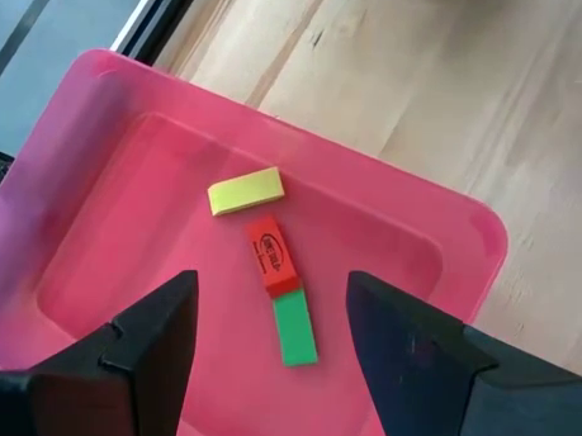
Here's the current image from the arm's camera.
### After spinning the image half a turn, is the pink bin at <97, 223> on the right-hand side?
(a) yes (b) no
(a)

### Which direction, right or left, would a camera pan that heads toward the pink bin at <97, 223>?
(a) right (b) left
(b)

